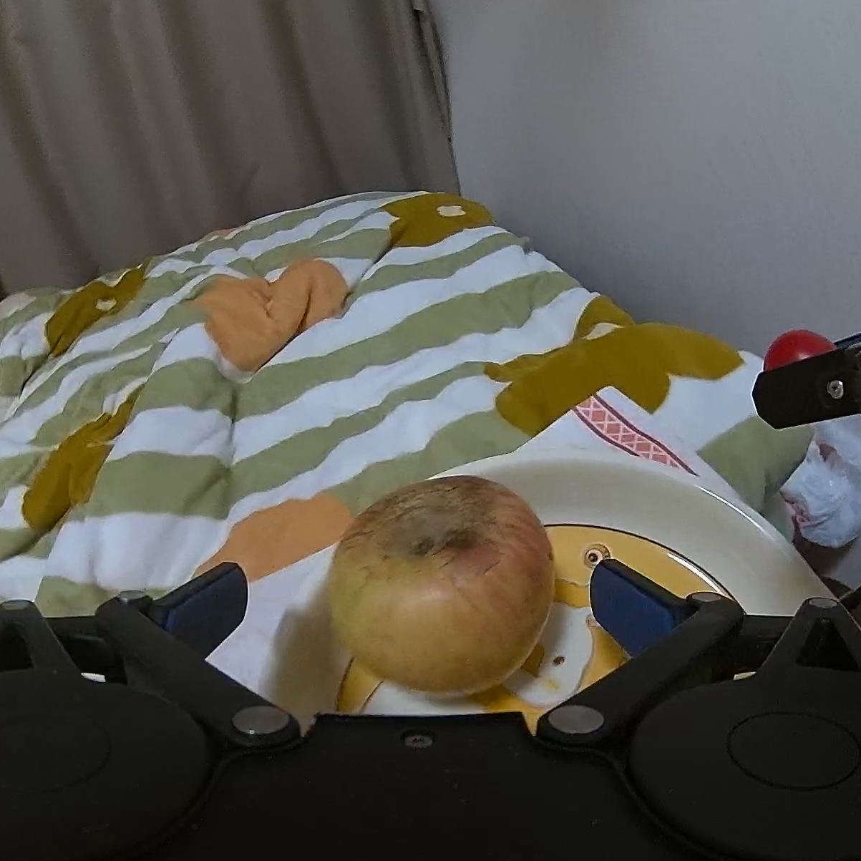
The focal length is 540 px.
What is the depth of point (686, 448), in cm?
24.5
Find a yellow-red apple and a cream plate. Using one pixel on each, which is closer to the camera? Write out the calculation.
Yellow-red apple: at (441, 585), depth ≈ 14.1 cm
Cream plate: at (690, 498), depth ≈ 19.2 cm
Comparison: 14.1 < 19.2
Closer to the camera: yellow-red apple
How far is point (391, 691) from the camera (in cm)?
17.8
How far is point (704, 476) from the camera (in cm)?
22.9
